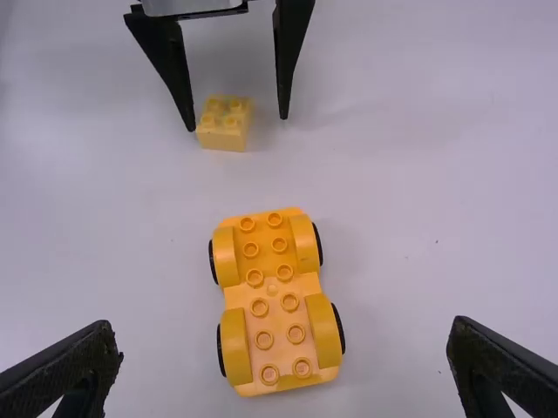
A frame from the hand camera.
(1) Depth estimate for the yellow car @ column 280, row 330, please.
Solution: around 166 mm
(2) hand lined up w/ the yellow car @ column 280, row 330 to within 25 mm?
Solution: no
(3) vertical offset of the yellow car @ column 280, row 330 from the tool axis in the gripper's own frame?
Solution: down 51 mm
